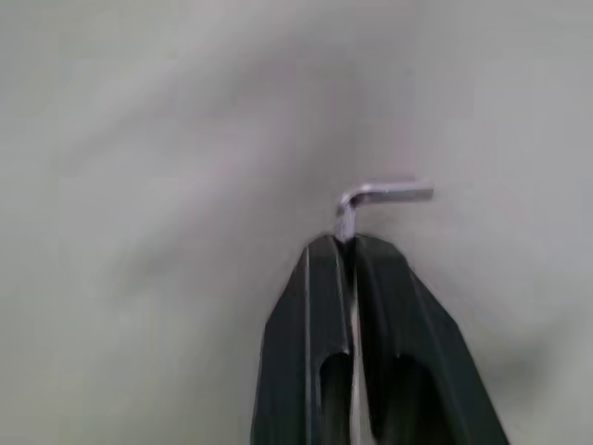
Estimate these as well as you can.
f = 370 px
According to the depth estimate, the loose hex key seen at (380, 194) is 0.100 meters from the camera.
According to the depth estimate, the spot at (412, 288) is 0.068 meters from the camera.
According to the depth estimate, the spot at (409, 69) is 0.129 meters from the camera.
